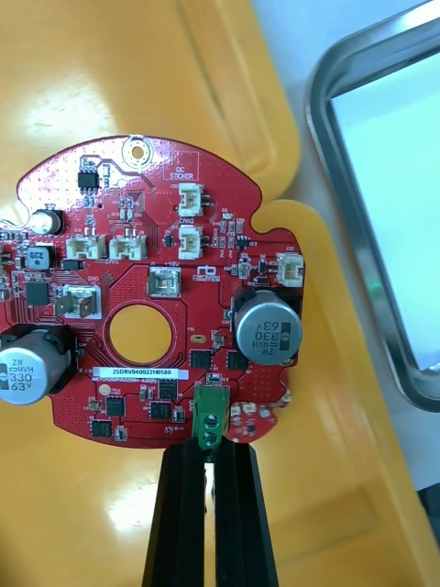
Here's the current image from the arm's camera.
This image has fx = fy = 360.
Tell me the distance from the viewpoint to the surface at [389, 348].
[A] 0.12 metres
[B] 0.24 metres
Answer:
[B] 0.24 metres
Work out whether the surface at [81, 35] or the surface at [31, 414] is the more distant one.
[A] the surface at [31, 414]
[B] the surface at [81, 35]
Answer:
[A] the surface at [31, 414]
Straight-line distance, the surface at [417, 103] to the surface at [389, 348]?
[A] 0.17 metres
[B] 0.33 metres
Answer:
[A] 0.17 metres
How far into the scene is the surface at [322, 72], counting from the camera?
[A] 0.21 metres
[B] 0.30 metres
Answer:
[A] 0.21 metres
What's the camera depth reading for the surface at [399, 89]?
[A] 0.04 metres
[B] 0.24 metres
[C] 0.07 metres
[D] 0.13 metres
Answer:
[B] 0.24 metres
